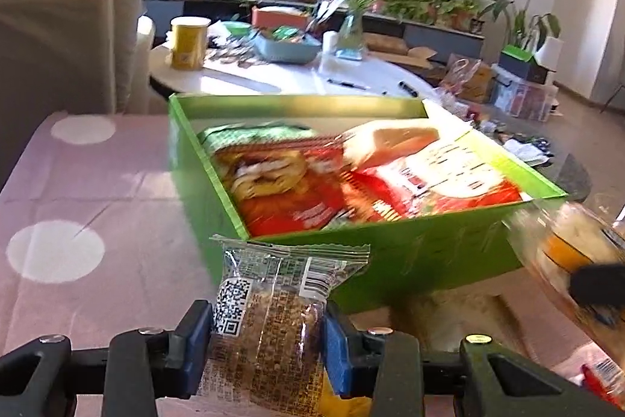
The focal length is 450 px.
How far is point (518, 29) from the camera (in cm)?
264.1
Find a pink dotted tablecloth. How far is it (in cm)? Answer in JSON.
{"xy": [80, 219], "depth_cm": 32.0}
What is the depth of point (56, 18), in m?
0.458
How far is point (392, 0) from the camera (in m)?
2.481
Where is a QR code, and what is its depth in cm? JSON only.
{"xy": [233, 306], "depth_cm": 13.8}
